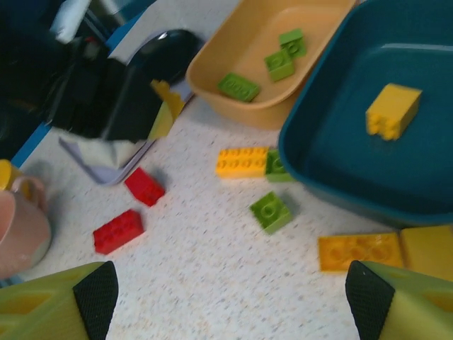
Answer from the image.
After rotating the image 360 degrees, is the yellow cube near [393, 109] on the right or left of the pink mug?
right
If the robot visits the pink mug first and then the yellow cube near [393, 109], which way does it travel between them, left or right?
right
